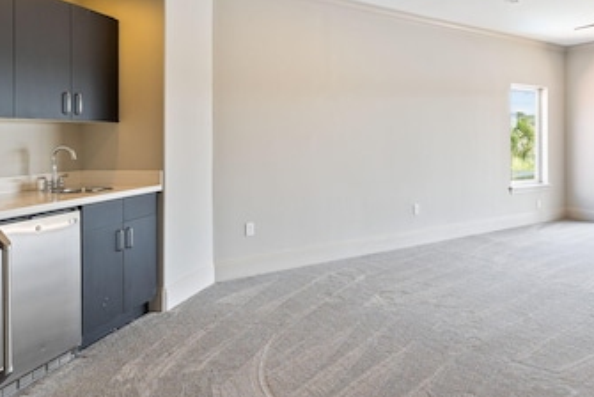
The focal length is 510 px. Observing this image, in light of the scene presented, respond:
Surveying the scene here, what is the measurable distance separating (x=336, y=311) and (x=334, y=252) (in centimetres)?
156

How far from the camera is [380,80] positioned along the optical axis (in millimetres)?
5651

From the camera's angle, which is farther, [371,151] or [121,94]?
[371,151]

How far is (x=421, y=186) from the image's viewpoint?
605 centimetres

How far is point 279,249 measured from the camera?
521 centimetres

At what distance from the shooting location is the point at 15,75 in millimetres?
3370

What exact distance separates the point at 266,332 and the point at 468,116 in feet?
13.7

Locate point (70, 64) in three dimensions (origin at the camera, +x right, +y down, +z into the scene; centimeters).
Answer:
(-147, -92, 372)

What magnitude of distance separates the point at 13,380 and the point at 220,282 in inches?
79.1

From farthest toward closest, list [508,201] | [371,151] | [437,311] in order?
[508,201]
[371,151]
[437,311]

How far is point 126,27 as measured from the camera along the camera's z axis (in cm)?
417

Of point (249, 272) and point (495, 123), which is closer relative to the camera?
point (249, 272)

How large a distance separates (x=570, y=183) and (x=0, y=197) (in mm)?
7236

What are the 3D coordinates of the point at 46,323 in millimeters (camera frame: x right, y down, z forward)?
(-1305, 656, 3197)

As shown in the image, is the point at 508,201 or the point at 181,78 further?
the point at 508,201

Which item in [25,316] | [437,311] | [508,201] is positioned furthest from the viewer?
[508,201]

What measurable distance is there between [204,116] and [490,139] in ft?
13.0

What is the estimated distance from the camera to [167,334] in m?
3.76

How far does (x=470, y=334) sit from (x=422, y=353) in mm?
453

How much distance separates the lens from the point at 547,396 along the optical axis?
2495mm

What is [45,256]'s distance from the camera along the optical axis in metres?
3.19

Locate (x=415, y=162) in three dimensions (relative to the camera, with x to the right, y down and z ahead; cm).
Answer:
(146, -45, 599)

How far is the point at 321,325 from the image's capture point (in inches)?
146
